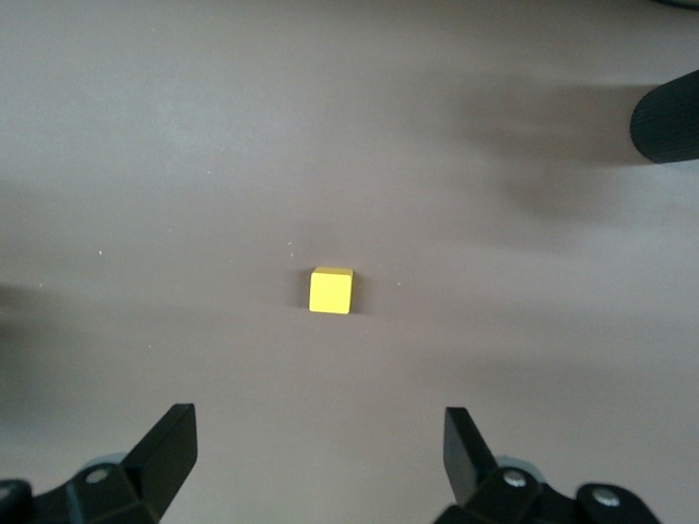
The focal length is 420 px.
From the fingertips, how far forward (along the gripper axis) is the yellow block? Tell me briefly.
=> Around 0.365 m forward.
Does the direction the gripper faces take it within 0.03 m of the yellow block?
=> yes
